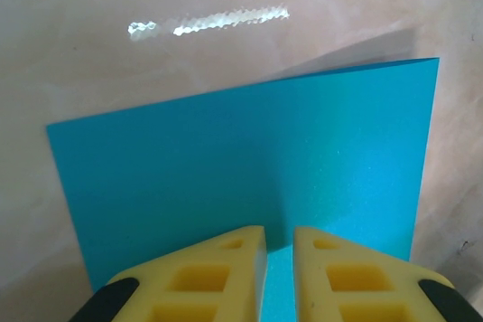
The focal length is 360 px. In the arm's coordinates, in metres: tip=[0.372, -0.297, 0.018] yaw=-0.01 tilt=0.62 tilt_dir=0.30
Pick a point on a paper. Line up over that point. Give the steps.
Paper: pixel (246, 165)
Where the gripper would land: (274, 239)
Gap right in the image ~ -0.008 m
Gap up in the image ~ 0.023 m
Image right, in the arm's axes = (cos(yaw), sin(yaw)) = (cos(-0.01), sin(-0.01)) = (1.000, -0.010)
Image up, in the arm's axes = (-sin(yaw), cos(yaw)) = (0.010, 1.000)
Move = gap right * image right + gap up * image up = -0.008 * (1.000, -0.010) + 0.023 * (0.010, 1.000) = (-0.008, 0.023) m
Target = tip + move = (0.372, -0.297) + (-0.008, 0.023) = (0.364, -0.274) m
Length of the move = sqrt((-0.008)**2 + 0.023**2) = 0.024 m
Already lined up (within 0.02 m)? 0.024 >= 0.02, so no
